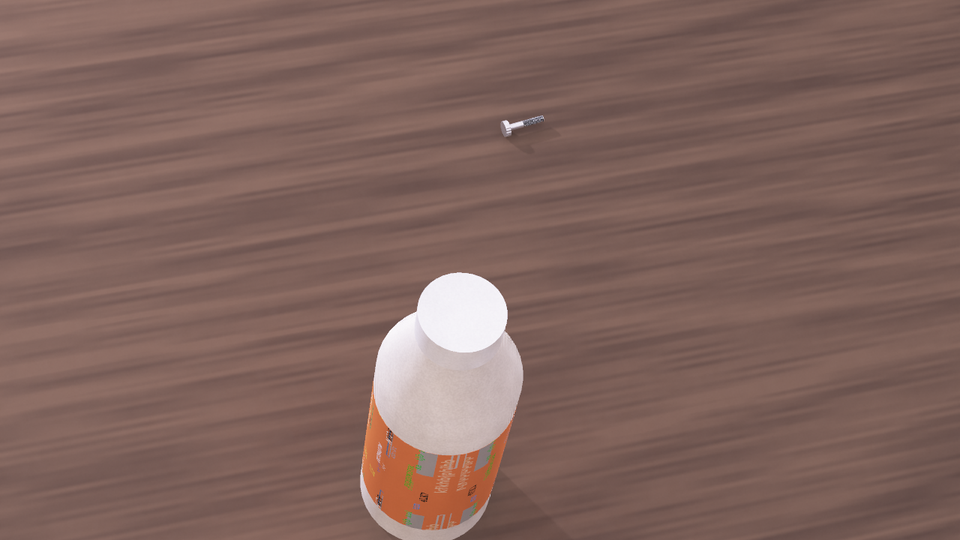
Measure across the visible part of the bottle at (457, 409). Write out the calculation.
Actual span ≈ 5.0 cm
Opposite edges: (371, 396), (513, 418)
Span in pixels = sqrt((513 - 371)^2 + (418 - 396)^2) = 144 px
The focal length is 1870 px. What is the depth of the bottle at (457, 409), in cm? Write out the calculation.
Depth = focal length * actual span / span in pixels = 1870 * 5.0 / 144 = 64.9 cm
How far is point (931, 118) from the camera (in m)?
0.858
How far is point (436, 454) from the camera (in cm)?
65.5
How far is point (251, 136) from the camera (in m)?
0.812
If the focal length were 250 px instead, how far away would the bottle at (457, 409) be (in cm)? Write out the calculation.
Depth = focal length * actual span / span in pixels = 250 * 5.0 / 144 = 8.7 cm
